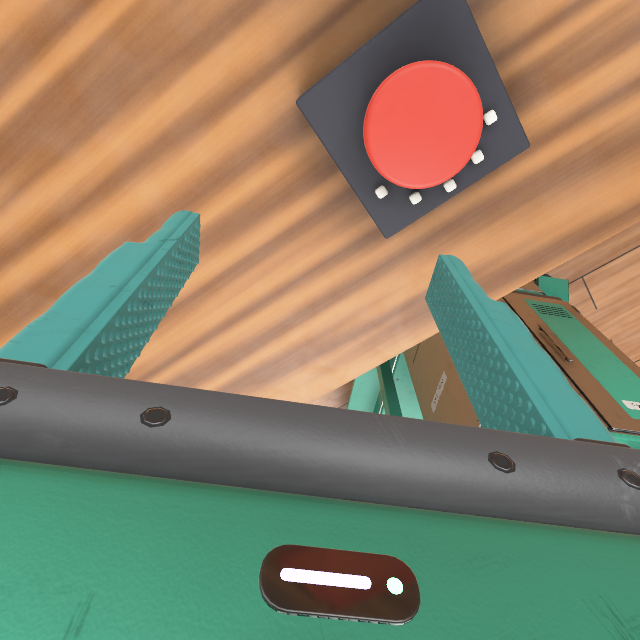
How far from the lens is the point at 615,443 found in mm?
101

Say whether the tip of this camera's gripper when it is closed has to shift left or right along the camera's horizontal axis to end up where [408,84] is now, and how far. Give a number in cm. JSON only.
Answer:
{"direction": "right", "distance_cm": 5.5}

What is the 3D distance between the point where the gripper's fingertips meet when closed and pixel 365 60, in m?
0.164

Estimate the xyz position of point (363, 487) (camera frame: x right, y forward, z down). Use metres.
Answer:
(0.007, 0.066, 0.025)

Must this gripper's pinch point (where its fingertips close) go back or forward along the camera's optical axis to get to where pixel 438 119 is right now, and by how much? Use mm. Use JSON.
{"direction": "forward", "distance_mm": 72}

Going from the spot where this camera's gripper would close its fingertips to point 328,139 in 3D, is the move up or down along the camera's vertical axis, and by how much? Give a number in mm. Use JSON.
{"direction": "up", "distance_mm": 98}

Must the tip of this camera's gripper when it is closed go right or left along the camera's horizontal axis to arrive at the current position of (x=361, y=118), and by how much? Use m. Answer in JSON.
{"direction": "right", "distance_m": 0.029}

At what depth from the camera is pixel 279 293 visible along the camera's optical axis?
1.379 feet

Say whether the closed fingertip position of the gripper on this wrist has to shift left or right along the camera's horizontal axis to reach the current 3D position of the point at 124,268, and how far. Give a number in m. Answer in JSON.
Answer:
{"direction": "left", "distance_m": 0.059}

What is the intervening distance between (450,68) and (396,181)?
2.81 inches

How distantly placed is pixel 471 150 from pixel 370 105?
72 millimetres

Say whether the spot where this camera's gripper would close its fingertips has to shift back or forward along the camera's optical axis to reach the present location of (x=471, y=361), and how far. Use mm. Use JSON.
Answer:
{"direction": "back", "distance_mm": 53}

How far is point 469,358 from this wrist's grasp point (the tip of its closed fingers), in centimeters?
8.6

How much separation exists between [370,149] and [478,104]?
71 mm

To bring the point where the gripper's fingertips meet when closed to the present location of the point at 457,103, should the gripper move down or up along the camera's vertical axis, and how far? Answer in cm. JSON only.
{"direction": "up", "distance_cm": 10.5}

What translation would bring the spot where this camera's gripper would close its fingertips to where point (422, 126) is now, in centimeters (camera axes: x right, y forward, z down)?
(6.6, 7.4, -9.4)

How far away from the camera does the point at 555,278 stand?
126.3 cm

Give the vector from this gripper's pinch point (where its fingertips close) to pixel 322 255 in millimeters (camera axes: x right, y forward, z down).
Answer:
(3, 195, -30)

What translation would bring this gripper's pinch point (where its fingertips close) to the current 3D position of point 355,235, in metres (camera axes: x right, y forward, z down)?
(0.032, 0.186, -0.046)

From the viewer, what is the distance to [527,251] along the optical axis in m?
0.399
